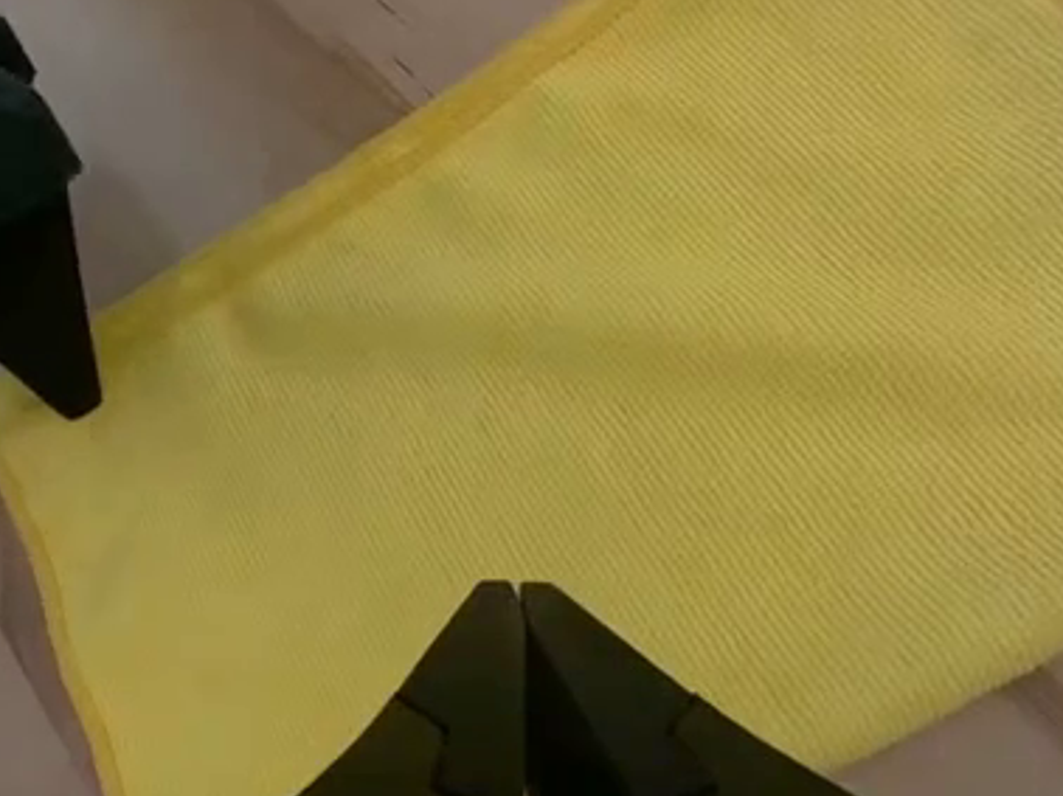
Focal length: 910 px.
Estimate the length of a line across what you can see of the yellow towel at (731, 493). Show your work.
Physical size ≈ 20.1 cm
Edge pixels: (504, 59), (867, 751)
Apparent size = √((867 - 504)² + (751 - 59)²) = 781 px
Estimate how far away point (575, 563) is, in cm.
21.4
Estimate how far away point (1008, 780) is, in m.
0.18
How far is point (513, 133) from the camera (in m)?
0.25
